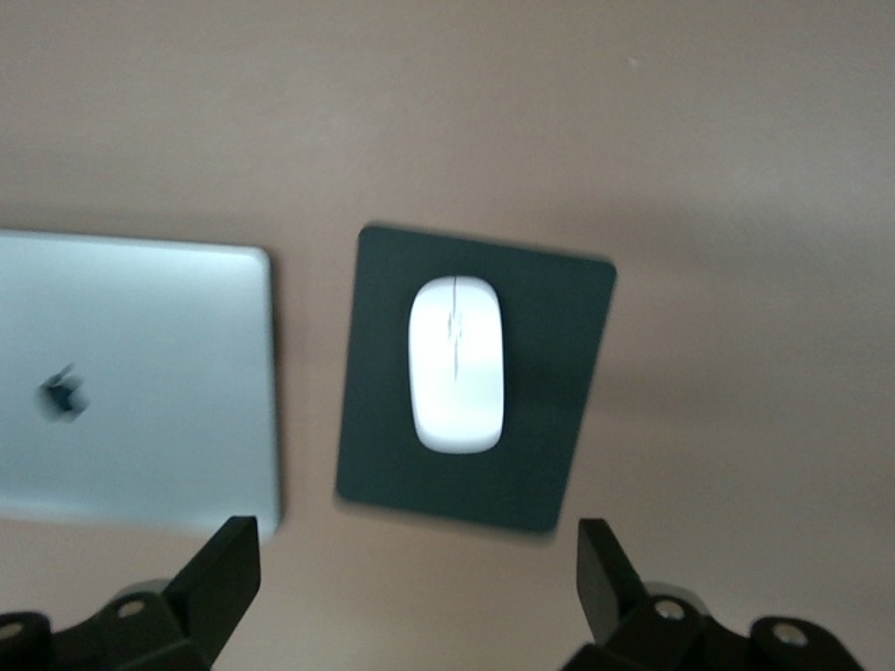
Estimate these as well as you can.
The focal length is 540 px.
Query: The white mouse at pixel [455, 338] sits on which side of the fingers, left or right?
A: left
B: right
Result: B
Query: How far does the hand need to go straight ahead to be even with the white mouse at pixel [455, 338]?
A: 167 mm
B: 98 mm
Result: A
Query: Operator here: in the gripper camera, should I jog up or down to aim at the white mouse at pixel [455, 338]?
A: up
B: down
Result: A
